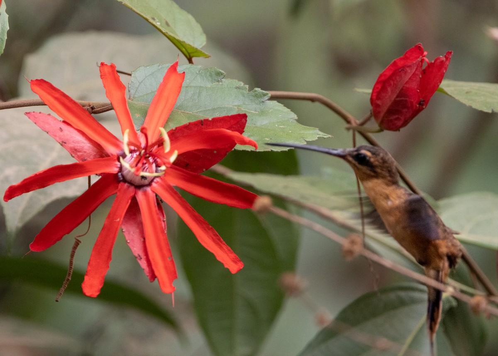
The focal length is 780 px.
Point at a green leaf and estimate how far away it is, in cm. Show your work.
Pixel: (219, 103)
Edges: (131, 81), (327, 136)
Apparent span = √((327 - 131)² + (136 - 81)²) = 204 px
Real span ≈ 5.5 cm
Distance = focal length · real span / apparent span = 780 · 5.5 / 204 = 21.0 cm
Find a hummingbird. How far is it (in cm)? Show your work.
Pixel: (403, 218)
Edges: (355, 147), (440, 319)
Apparent span = √((440 - 355)² + (319 - 147)²) = 192 px
Real span ≈ 5.9 cm
Distance = focal length · real span / apparent span = 780 · 5.9 / 192 = 24.0 cm
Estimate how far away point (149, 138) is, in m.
0.200
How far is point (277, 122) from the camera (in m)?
0.207
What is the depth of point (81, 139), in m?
0.193
